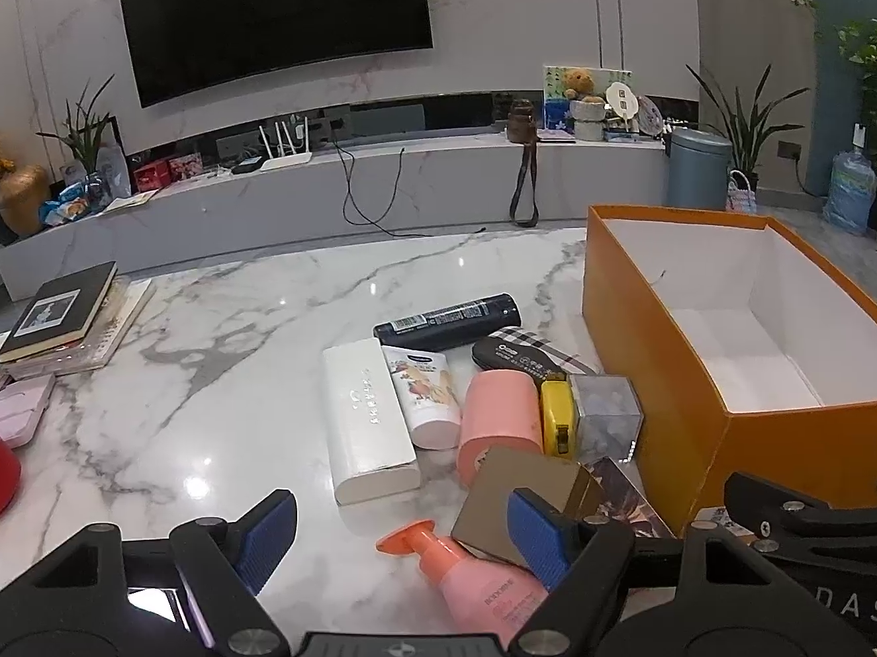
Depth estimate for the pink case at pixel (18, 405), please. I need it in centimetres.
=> 44.5 cm
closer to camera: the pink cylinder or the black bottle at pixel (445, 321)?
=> the pink cylinder
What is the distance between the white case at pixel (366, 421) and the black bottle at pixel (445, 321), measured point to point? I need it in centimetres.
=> 14.2 cm
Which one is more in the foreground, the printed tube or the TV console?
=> the printed tube
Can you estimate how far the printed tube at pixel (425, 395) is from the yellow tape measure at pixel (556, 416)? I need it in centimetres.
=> 10.1 cm
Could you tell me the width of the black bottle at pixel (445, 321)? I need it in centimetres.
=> 3.8 cm
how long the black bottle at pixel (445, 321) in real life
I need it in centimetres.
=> 13.2 cm
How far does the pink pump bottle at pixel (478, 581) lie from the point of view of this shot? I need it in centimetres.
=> 22.6 cm
